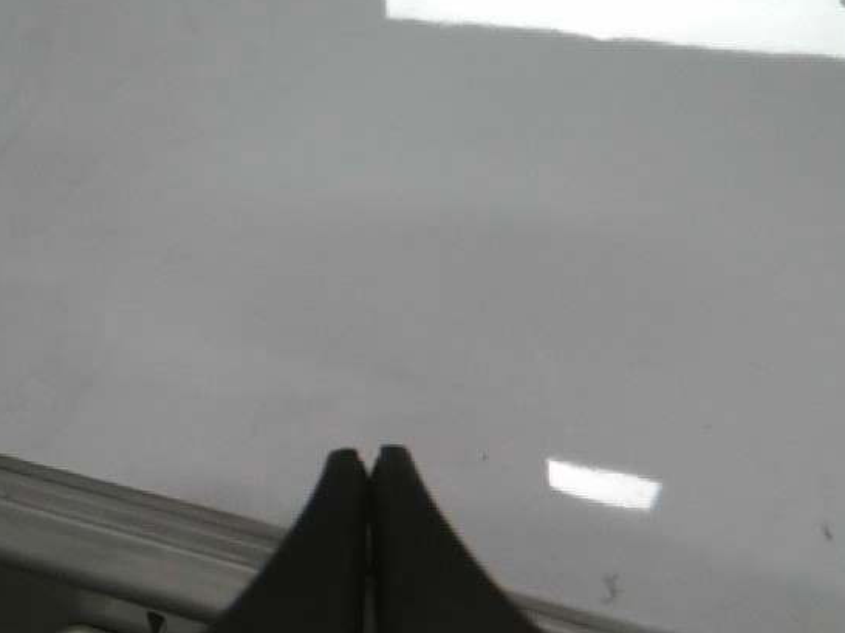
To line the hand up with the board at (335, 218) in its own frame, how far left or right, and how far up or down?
8 mm to the left and 30 mm up
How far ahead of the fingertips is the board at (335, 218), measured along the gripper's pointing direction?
58 mm
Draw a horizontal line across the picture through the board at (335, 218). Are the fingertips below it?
yes
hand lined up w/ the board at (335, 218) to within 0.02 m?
no
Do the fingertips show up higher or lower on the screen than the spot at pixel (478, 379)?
lower
